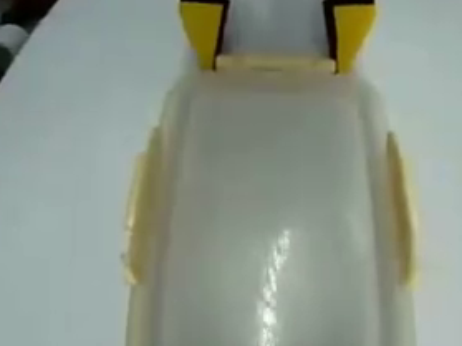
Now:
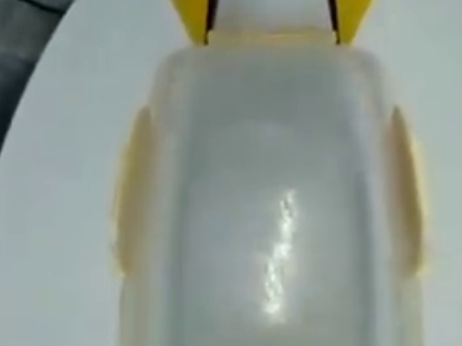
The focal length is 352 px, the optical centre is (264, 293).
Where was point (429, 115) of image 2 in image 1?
out of view
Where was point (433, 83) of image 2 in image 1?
out of view
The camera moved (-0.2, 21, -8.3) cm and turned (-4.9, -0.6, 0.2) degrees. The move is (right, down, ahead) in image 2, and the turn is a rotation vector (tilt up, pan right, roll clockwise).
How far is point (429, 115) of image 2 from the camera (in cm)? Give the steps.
In image 1: out of view, so can't triangulate
Estimated depth ~ 20.2 cm
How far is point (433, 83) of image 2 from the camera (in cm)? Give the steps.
In image 1: out of view, so can't triangulate
Estimated depth ~ 20.7 cm
